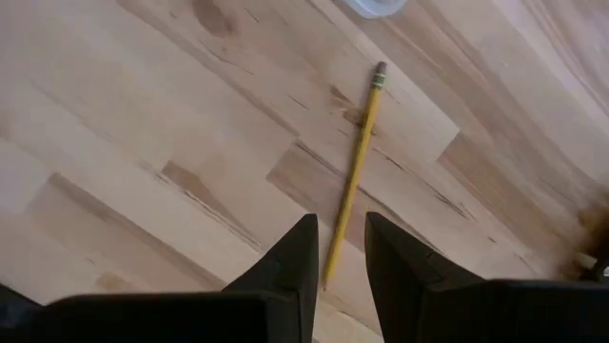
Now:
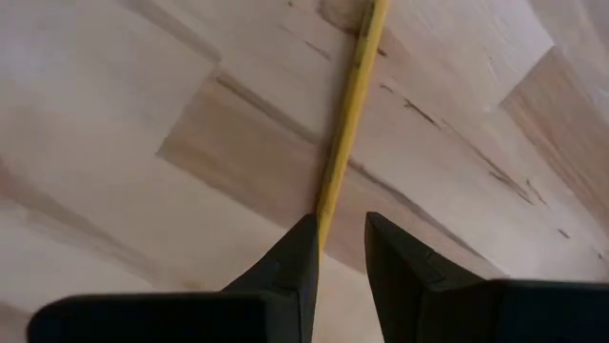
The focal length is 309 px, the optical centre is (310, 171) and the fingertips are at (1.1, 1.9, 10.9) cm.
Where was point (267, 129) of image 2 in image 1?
[318, 168]
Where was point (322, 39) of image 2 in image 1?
[345, 128]
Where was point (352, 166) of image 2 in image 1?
[360, 189]
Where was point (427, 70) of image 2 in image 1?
[396, 142]
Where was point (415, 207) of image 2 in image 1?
[396, 216]
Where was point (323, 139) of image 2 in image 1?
[345, 175]
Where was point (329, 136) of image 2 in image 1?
[348, 173]
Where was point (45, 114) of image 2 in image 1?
[218, 155]
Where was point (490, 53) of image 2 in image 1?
[427, 134]
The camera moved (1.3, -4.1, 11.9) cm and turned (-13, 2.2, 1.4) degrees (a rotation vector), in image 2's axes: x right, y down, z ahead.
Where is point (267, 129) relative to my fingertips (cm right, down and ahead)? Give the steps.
Match in image 1: (318, 168)
Lens distortion: small
Corrected for the turn = (318, 168) rotated by (13, -2.2, -1.4) degrees = (305, 96)
Disparity in x = 305 - 267 = 38 px
Pixels from centre = 305 - 310 = -5 px
Depth = (focal length · move right - pixels from centre · move ahead) / disparity = (309 · 1.3 - (-5) · 11.9) / 38 = (401.7 - (-59.5)) / 38 = 461.2 / 38 = 12.1 cm
Right of the camera = (x - centre x) · depth / focal length = (267 - 310) · 12.1 / 309 = -1.7 cm
Down from the camera = (y - centre y) · depth / focal length = (129 - 171) · 12.1 / 309 = -1.6 cm
From the fingertips = (right, down, depth) - fingertips = (-1.7, -1.6, 12.1) - (1.1, 1.9, 10.9) = (-2.8, -3.5, 1.2) cm
Between the fingers? no
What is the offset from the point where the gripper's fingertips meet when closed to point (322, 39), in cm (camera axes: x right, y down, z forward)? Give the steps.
Match in image 1: (345, 128)
Lens distortion: small
Corrected for the turn = (345, 128) rotated by (13, -2.2, -1.4) degrees = (333, 52)
Disparity in y = 52 - 39 = 13 px
Pixels from centre = 52 - 171 = -119 px
Depth = (focal length · move down - pixels from centre · move ahead) / disparity = (309 · (-4.1) - (-119) · 11.9) / 13 = (-1266.9 - (-1416.1)) / 13 = 149.2 / 13 = 11.5 cm
Right of the camera = (x - centre x) · depth / focal length = (322 - 310) · 11.5 / 309 = 0.4 cm
Down from the camera = (y - centre y) · depth / focal length = (39 - 171) · 11.5 / 309 = -4.9 cm
From the fingertips = (right, down, depth) - fingertips = (0.4, -4.9, 11.5) - (1.1, 1.9, 10.9) = (-0.7, -6.8, 0.6) cm
Between the fingers? no
